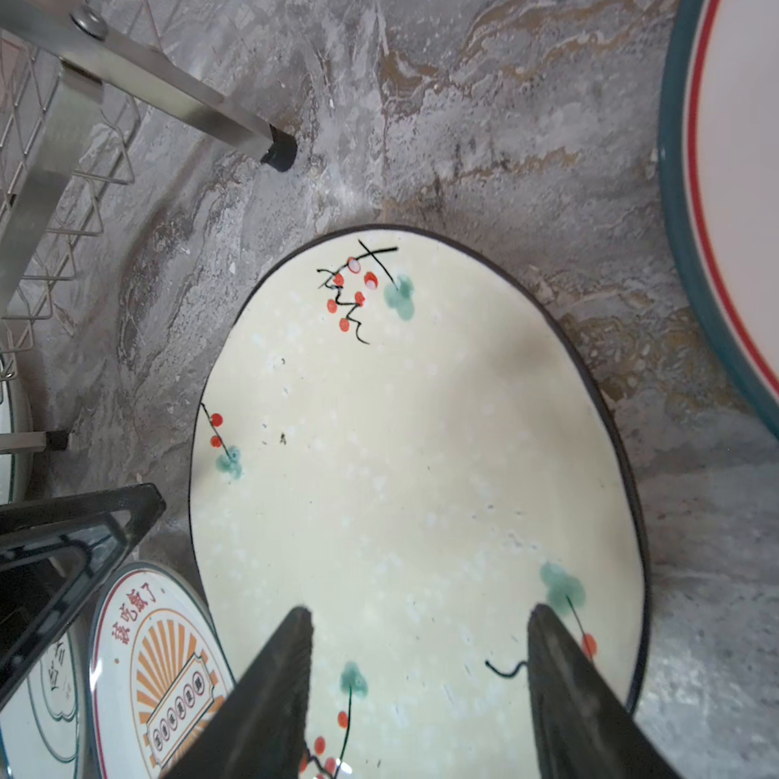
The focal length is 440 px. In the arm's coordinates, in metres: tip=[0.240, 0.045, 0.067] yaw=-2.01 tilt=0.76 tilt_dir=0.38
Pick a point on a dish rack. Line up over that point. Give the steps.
Dish rack: at (43, 136)
Where the gripper would land: (516, 561)
Offset right in the picture ~ -0.143 m
Offset up in the picture ~ 0.132 m
Picture right, in the arm's axes = (cos(yaw), sin(yaw)) = (cos(-2.01), sin(-2.01)) = (-0.425, -0.905)
Picture up, in the arm's axes = (-sin(yaw), cos(yaw)) = (0.905, -0.425)
Move = offset right * picture right + offset up * picture up = -0.143 * (-0.425, -0.905) + 0.132 * (0.905, -0.425) = (0.180, 0.073) m
Goal = tip + move = (0.240, 0.045) + (0.180, 0.073) = (0.420, 0.118) m
Length of the move = sqrt(0.180**2 + 0.073**2) = 0.194 m
Lined up before the move (within 0.02 m)? 0.194 >= 0.02, so no
